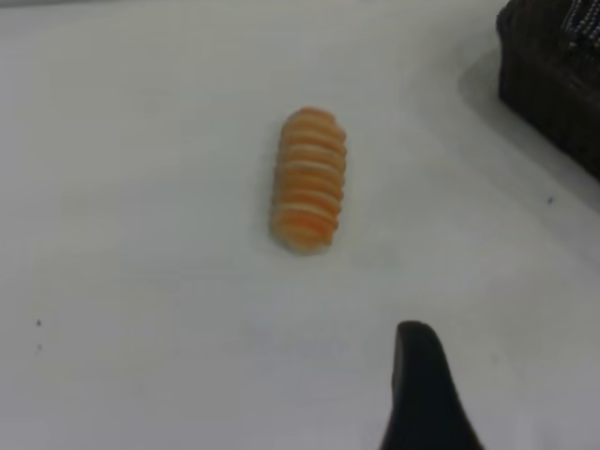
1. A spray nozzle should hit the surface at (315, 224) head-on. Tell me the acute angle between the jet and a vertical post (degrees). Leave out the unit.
24
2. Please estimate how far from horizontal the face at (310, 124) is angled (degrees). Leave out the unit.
7
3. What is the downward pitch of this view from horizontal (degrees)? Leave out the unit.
60
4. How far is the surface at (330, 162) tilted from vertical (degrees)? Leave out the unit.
64
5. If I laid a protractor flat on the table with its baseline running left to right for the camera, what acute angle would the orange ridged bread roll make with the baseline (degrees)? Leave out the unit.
85
